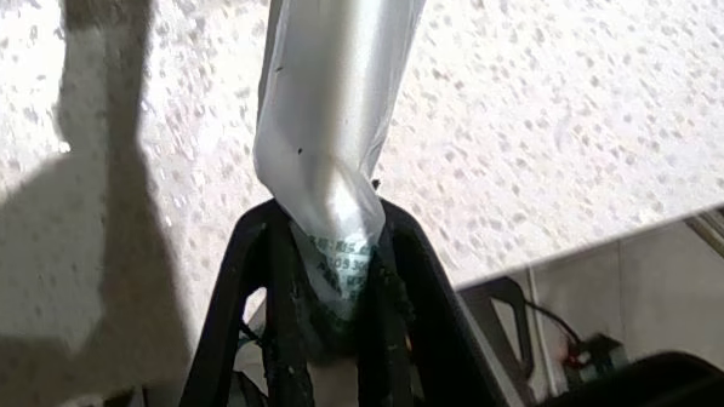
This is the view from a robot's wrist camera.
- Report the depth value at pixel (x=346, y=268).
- around 10.7cm
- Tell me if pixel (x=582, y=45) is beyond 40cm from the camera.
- no
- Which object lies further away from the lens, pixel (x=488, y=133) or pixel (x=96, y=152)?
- pixel (x=488, y=133)
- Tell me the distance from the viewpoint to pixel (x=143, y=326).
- around 24.6cm
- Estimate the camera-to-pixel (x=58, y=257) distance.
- around 23.1cm
